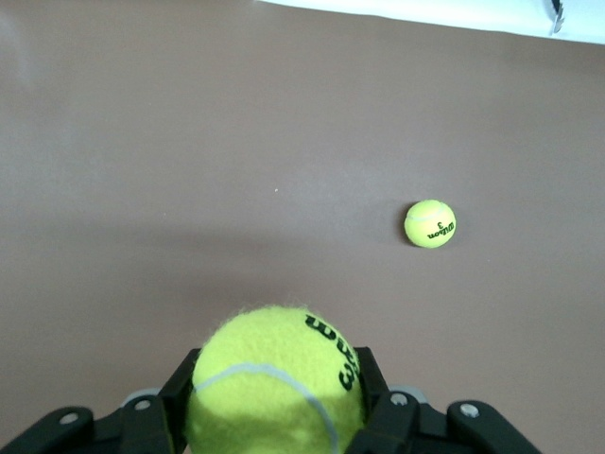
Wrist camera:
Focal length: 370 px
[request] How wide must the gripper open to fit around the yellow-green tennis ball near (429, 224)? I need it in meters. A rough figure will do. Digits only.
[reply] 0.07
